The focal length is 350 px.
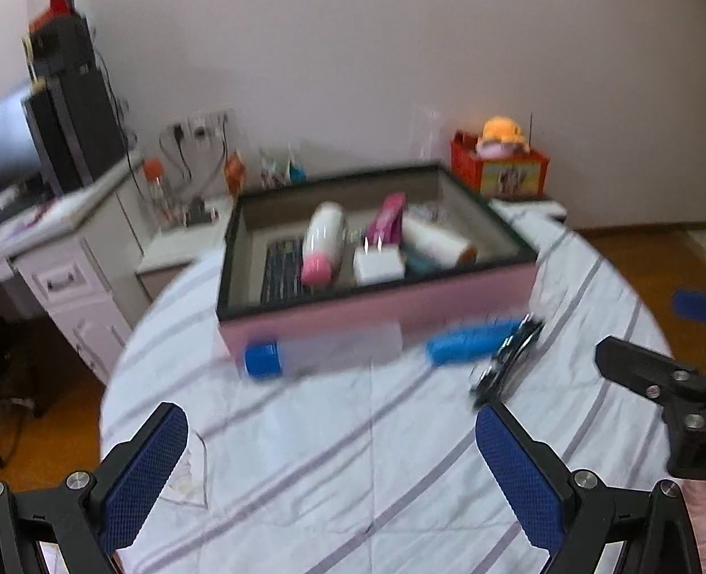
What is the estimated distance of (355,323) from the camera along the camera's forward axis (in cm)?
28.2

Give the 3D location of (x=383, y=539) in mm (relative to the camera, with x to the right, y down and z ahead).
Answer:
(21, 147, 166)

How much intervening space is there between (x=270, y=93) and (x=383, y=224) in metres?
0.960

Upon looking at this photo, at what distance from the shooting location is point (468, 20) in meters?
0.913

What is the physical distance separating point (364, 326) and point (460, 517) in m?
0.166

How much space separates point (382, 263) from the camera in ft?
0.972

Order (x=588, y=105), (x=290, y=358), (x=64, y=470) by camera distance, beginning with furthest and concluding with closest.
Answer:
1. (x=588, y=105)
2. (x=64, y=470)
3. (x=290, y=358)

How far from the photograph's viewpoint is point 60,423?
0.953 meters

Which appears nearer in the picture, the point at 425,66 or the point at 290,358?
the point at 290,358

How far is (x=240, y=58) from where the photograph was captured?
0.932m

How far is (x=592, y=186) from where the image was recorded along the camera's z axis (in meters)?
1.361

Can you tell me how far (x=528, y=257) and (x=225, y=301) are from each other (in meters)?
0.262

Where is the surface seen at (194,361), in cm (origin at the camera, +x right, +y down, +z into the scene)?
(-14.0, 6.5, 28.2)

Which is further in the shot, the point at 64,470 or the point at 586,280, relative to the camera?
the point at 64,470

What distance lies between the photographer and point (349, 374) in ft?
0.878

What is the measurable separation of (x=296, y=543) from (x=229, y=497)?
0.055 m

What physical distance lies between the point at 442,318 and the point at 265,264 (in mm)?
192

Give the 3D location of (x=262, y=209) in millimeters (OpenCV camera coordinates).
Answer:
(-116, -103, 438)

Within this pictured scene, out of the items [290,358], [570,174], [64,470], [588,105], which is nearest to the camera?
[290,358]

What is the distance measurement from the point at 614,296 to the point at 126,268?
112.8cm

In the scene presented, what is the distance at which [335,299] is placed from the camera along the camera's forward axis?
0.264 meters

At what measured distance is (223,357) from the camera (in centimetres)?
28.6

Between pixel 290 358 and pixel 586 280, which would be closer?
pixel 290 358
